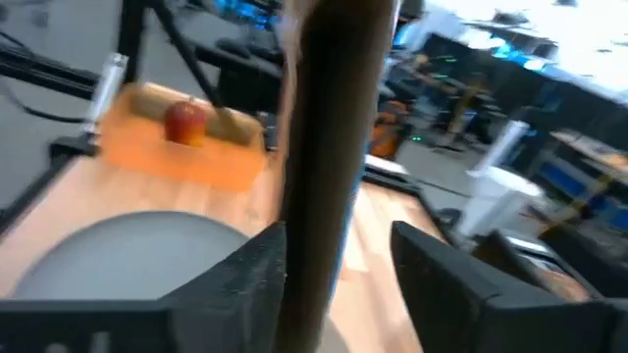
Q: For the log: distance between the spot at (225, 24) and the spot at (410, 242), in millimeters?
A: Around 1446 mm.
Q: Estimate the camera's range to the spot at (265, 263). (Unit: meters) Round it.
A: 0.08 m, roughly.
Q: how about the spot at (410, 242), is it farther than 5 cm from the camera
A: Yes.
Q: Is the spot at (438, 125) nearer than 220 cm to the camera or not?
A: No.
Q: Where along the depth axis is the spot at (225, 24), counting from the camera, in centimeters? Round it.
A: I'd say 131 cm.
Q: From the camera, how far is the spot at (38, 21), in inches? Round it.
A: 106 in or so.
